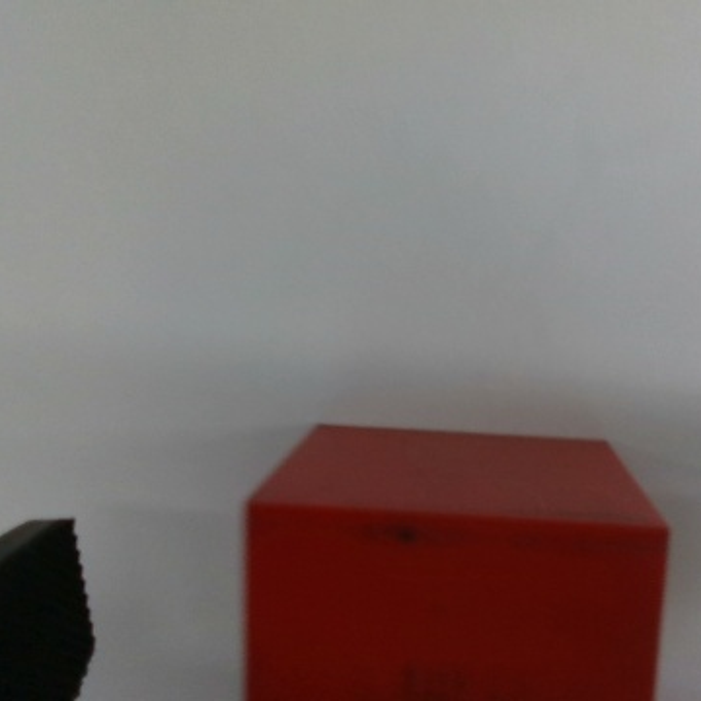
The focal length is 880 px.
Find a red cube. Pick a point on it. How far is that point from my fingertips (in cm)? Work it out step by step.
Where the fingertips would meet: at (466, 583), depth ≈ 11.9 cm
Red cube: at (458, 552), depth ≈ 10.8 cm
Ahead = object depth - fingertip depth = 10.8 - 11.9 = -1.1 cm
Right of the fingertips ≈ -0.1 cm
Down from the fingertips ≈ -0.7 cm
Straight-line distance = √(ahead² + right² + down²) = √((-1.1)² + (-0.1)² + (-0.7)²) = 1.3 cm
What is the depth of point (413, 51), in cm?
14.8
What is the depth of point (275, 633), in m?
0.110
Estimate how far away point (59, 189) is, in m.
0.152
